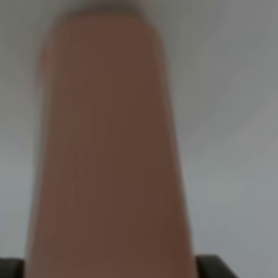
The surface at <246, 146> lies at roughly 0.184 m from the camera.
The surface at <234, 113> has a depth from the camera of 0.176 m.
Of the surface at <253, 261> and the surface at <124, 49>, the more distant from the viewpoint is the surface at <253, 261>.
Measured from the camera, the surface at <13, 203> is 0.184 m away.
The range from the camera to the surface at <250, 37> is 0.161 m.
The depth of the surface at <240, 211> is 0.200 m.
